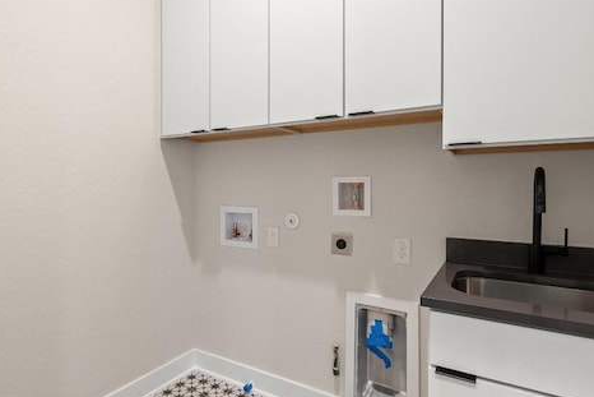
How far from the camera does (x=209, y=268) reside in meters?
2.26

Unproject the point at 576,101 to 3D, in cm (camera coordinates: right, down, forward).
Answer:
(83, -29, 113)

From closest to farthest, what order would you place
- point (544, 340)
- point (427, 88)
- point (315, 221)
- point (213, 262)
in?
point (544, 340), point (427, 88), point (315, 221), point (213, 262)

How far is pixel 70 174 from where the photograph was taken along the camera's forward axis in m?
1.59

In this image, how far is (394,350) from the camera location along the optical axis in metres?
1.77

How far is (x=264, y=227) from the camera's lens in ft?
6.71

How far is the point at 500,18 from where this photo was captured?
1198 millimetres

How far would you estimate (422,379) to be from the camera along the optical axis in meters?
1.66

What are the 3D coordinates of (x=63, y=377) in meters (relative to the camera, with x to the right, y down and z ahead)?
(-1.10, 0.84, 1.57)

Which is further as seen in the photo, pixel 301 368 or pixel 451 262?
pixel 301 368

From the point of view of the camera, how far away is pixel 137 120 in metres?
1.90

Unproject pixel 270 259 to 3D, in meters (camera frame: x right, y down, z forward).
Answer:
(-0.16, 0.36, 2.03)

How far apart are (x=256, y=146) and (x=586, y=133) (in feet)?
4.76

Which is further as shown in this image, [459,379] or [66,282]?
[66,282]

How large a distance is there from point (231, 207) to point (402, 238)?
1.02 meters

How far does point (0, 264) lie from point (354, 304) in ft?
5.18

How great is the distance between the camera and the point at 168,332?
2.11 meters

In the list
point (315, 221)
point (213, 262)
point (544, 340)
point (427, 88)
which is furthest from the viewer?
point (213, 262)

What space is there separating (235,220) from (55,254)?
963 millimetres

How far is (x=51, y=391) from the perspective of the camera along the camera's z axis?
5.01 feet

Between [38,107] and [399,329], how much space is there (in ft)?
6.37

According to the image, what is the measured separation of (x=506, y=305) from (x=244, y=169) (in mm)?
1481

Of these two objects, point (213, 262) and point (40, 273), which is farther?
point (213, 262)
